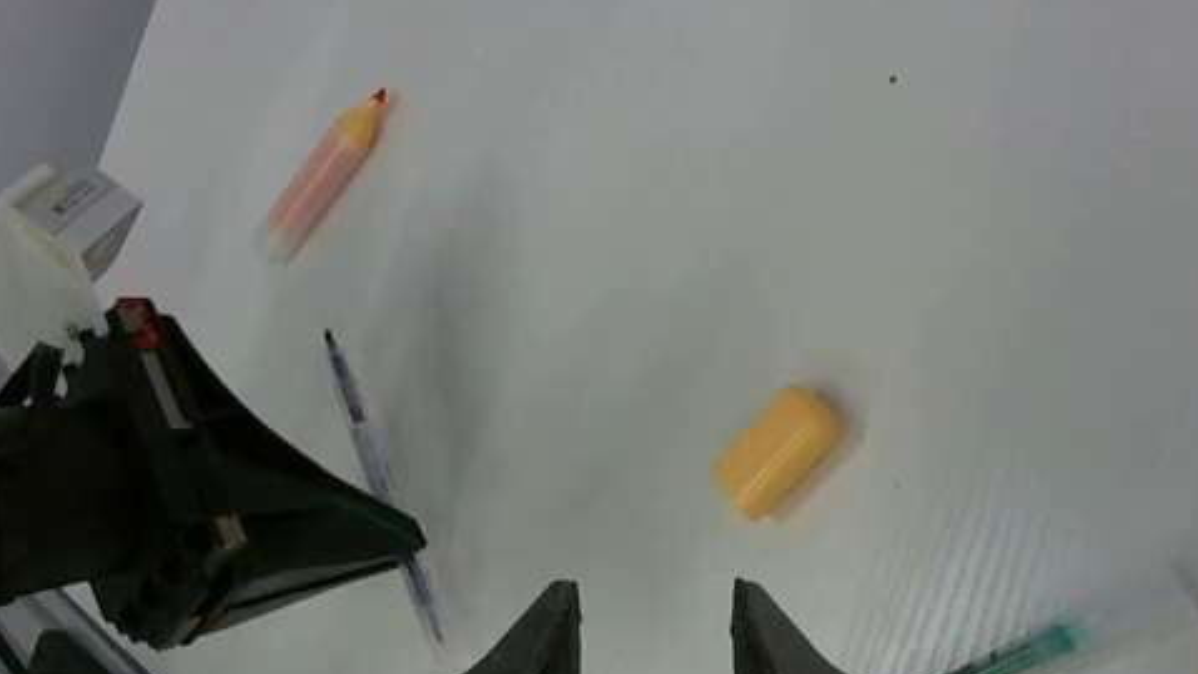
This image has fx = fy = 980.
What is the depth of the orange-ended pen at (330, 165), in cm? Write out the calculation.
Real span ≈ 10.3 cm
Endpoints: (264, 257), (385, 91)
Span in pixels = √((385 − 264)² + (257 − 91)²) = 205 px
Depth = focal length × real span ÷ span in pixels = 980 × 10.3 ÷ 205 = 49.2 cm
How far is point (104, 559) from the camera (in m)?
0.293
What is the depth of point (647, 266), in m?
0.358
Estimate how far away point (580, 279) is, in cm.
37.5
